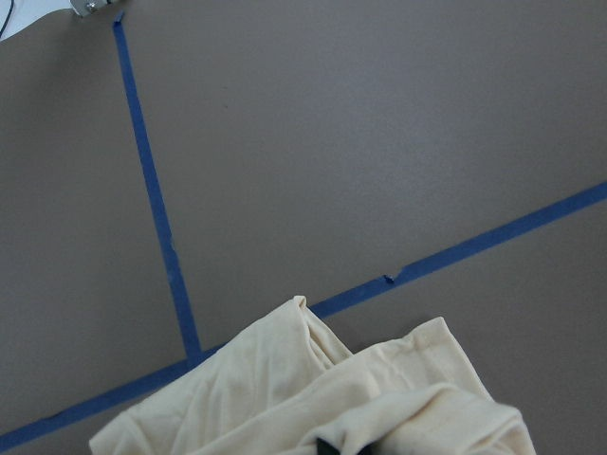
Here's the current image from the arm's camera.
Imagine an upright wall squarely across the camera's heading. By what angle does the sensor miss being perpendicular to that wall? 29°
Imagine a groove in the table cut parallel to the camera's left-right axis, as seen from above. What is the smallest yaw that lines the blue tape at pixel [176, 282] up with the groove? 71°
